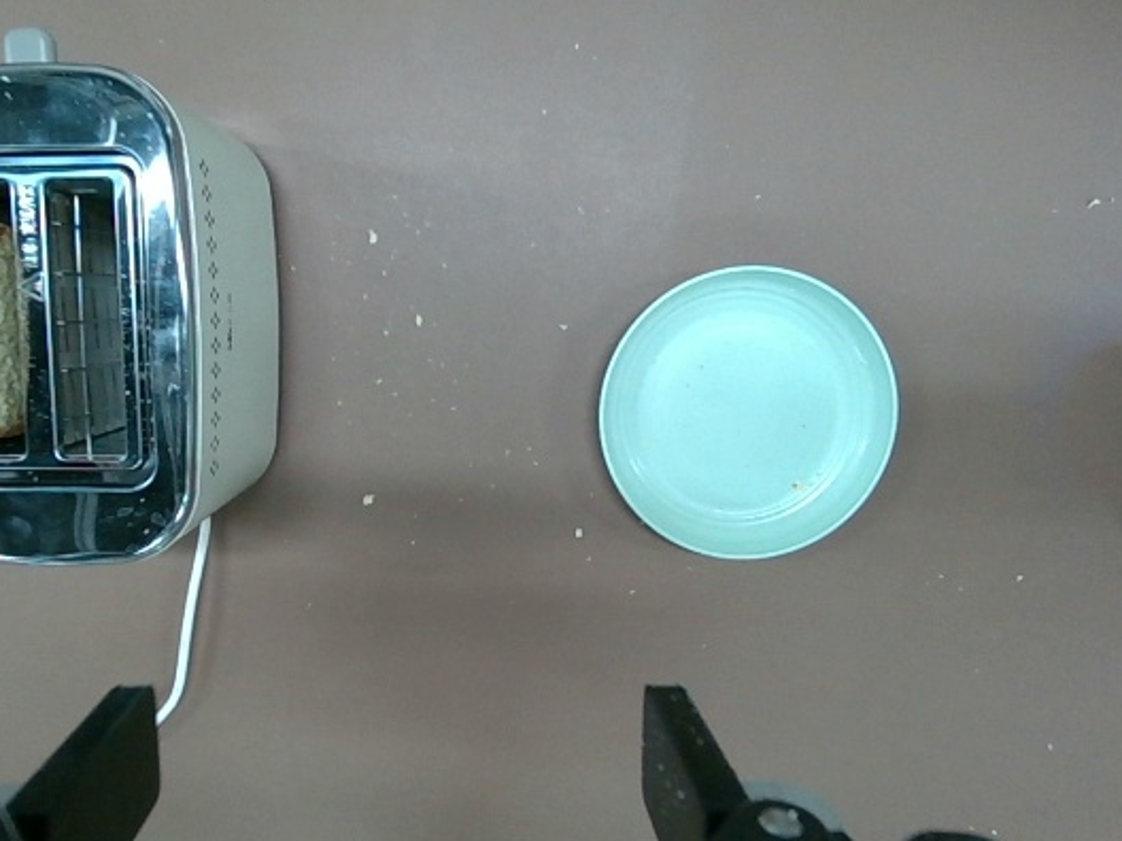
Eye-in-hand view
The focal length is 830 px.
Find the depth of the toaster. Answer in a sentence.
The camera is 39.1 cm from the toaster.
To pick up the blue plate, how wide is it across? Tell me briefly.
Close to 19.9 cm.
Kindly provide the distance between the toaster near 134,207 and the blue plate near 749,398. Tell me briefly.
Around 40.4 cm.
